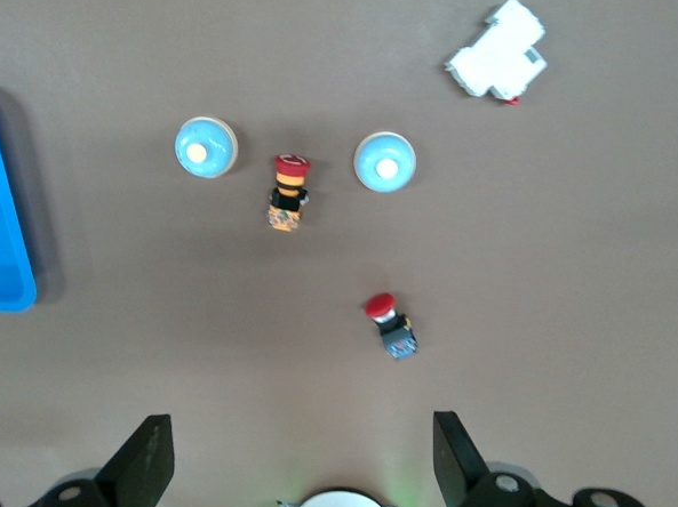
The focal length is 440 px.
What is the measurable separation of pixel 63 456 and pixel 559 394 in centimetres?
73.4

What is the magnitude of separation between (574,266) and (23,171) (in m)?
0.649

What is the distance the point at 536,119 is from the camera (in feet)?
1.507

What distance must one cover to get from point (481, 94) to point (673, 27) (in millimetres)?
191

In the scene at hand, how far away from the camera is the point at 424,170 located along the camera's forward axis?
48.4cm

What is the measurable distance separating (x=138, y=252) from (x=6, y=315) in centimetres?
22.1

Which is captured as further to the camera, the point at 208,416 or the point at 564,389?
the point at 208,416

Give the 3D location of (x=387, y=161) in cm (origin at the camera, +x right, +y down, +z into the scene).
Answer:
(4.8, -9.2, 44.4)

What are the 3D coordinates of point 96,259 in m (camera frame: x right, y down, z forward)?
(-0.300, 0.008, 0.540)

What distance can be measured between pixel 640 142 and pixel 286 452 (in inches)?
23.37

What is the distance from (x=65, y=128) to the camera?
483mm

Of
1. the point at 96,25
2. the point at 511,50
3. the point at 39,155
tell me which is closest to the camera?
the point at 511,50

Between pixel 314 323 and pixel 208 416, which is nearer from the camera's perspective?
pixel 314 323

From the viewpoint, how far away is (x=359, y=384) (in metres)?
0.590

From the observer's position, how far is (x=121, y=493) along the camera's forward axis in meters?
0.113

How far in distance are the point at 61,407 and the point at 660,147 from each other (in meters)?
0.830

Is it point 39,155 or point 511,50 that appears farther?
point 39,155

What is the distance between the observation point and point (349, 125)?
0.470 meters

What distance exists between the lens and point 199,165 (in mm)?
454

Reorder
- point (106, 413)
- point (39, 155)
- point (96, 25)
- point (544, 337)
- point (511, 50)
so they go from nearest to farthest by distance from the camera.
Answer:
point (511, 50), point (96, 25), point (39, 155), point (544, 337), point (106, 413)

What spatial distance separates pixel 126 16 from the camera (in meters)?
0.440

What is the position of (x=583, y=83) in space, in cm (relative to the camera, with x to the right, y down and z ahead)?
(24.4, -17.0, 44.4)

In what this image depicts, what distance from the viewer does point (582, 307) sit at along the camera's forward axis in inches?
21.05
